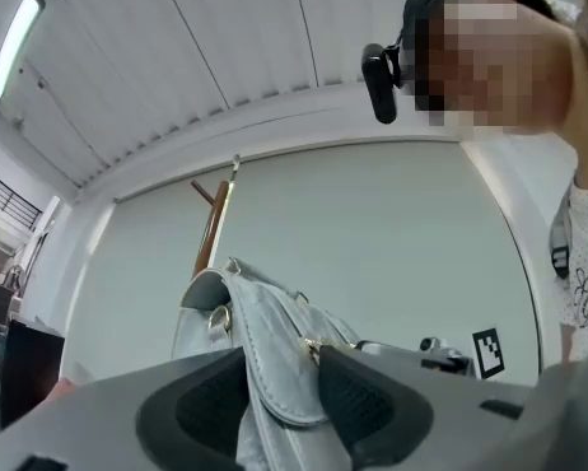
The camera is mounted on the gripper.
Can you tell how far the point at (x=334, y=203) is from the camera? (Unit: meters)
1.088 meters.
Can you tell how far the point at (x=138, y=99) is from the camera? (Unit: meters)
1.220 meters.
Can you tell how far the point at (x=439, y=248) is from the camera? (Unit: meters)
0.828 meters.
Can you tell how far the point at (x=169, y=111) is from the camera? (Unit: meters)
1.386 meters.
Can you tell how far the point at (x=390, y=265) is from the camera? (Unit: meters)
0.837 meters.
Can you tell how far the point at (x=294, y=189) is from the camera? (Unit: meters)
1.210 meters.
Looking at this photo, what's the depth of the point at (x=227, y=229)? (Unit: meters)
1.139 meters.
